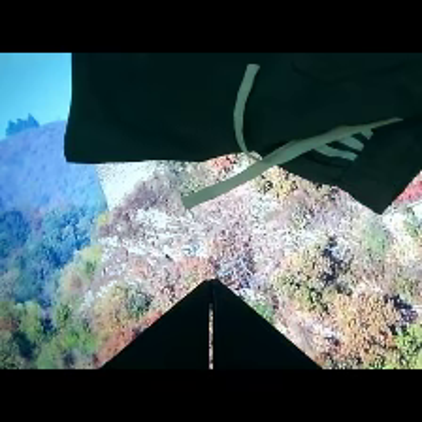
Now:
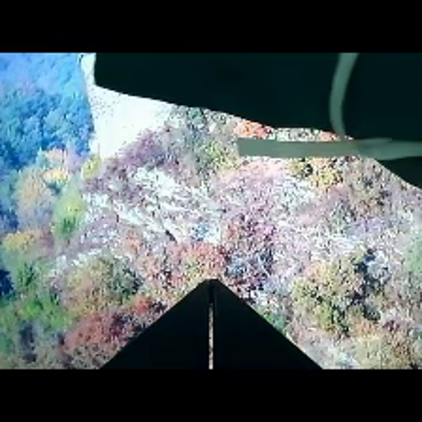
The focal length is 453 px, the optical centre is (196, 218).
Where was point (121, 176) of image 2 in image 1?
[125, 219]
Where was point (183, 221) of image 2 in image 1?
[177, 244]
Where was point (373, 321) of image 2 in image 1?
[347, 295]
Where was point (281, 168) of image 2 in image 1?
[248, 188]
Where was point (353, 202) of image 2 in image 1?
[309, 202]
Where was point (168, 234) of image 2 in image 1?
[167, 257]
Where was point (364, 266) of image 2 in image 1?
[329, 251]
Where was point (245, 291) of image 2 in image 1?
[235, 290]
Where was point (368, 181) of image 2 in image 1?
[318, 184]
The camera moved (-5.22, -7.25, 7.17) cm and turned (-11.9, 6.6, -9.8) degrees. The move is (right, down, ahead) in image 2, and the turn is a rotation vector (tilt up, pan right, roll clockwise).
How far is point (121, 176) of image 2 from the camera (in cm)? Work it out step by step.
In image 1: (125, 219)
Lens distortion: small
Without the rotation = (125, 219) rotated by (11.9, -6.6, 9.8) degrees = (77, 105)
Shift in y = 105 - 176 = -71 px
Pixels from centre = 105 - 218 = -113 px
Depth = (focal length × move down - pixels from centre × move ahead) / shift = (453 × (-7.25) - (-113) × 7.17) / (-71) = (-3284.25 - (-810.21)) / (-71) = -2474.04 / (-71) = 34.8 cm
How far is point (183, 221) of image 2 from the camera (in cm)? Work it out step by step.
In image 1: (177, 244)
Lens distortion: small
Without the rotation = (177, 244) rotated by (11.9, -6.6, 9.8) degrees = (128, 141)
Shift in y = 141 - 221 = -80 px
Pixels from centre = 141 - 218 = -77 px
Depth = (focal length × move down - pixels from centre × move ahead) / shift = (453 × (-7.25) - (-77) × 7.17) / (-80) = (-3284.25 - (-552.09)) / (-80) = -2732.16 / (-80) = 34.2 cm
